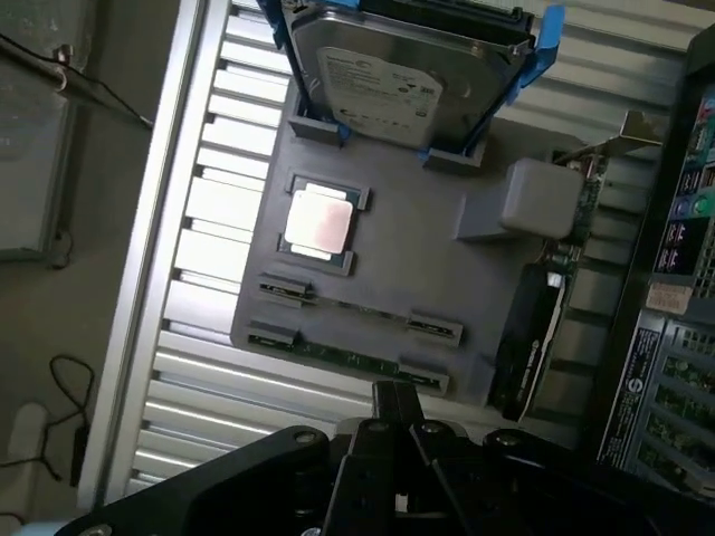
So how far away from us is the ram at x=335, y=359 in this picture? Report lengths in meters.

0.318m

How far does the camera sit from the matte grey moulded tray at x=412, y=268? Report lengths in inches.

12.5in

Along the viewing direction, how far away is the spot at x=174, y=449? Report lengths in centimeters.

33.8cm

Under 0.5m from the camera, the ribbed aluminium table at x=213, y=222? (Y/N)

Y

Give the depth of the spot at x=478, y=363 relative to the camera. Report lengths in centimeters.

31.1cm

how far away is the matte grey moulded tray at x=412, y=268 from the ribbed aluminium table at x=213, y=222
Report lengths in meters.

0.152m

